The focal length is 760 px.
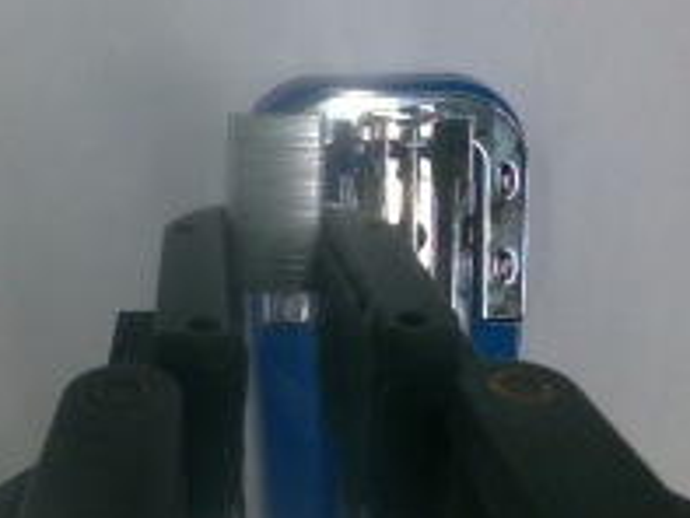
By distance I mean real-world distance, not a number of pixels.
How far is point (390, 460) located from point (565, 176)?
11.2 cm

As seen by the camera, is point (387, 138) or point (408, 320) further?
point (387, 138)

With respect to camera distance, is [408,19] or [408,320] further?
[408,19]

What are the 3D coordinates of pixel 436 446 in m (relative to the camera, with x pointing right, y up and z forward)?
(0.009, -0.019, 0.080)

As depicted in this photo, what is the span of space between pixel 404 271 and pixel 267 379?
0.08 m

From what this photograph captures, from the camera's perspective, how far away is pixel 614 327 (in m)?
0.18

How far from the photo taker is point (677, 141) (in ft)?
0.59

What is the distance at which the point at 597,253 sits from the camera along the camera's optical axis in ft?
0.59

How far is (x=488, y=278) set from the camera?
162 mm

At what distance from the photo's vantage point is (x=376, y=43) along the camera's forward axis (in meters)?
0.17

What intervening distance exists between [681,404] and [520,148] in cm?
7.5

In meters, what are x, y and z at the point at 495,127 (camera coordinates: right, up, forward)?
(0.029, 0.026, 0.156)

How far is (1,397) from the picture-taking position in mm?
166

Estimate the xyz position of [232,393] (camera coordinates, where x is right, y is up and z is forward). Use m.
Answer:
(-0.012, -0.014, 0.077)

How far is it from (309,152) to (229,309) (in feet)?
0.12

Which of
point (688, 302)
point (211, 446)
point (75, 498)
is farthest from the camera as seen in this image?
point (688, 302)

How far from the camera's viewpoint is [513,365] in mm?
79

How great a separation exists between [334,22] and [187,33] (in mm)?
32

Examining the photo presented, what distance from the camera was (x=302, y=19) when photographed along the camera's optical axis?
16.2cm

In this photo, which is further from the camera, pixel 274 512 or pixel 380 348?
pixel 274 512

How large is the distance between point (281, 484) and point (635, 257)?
93 mm

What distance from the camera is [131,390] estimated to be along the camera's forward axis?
70mm

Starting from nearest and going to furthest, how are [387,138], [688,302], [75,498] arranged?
1. [75,498]
2. [387,138]
3. [688,302]
